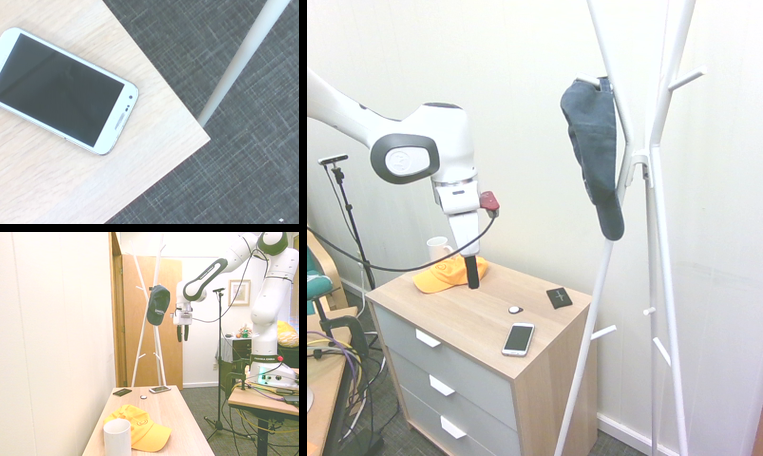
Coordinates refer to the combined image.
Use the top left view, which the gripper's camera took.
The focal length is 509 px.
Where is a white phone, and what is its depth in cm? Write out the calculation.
Pixel: (57, 90)
Opposite edges: (39, 126), (74, 56)
Size in pixels = √((74 - 39)² + (126 - 56)²) = 78 px
Actual size ≈ 6.7 cm
Depth = focal length · actual size / size in pixels = 509 · 6.7 / 78 = 43.7 cm
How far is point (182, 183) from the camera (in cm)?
114.2
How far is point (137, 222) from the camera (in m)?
1.136
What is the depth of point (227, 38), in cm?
117.2
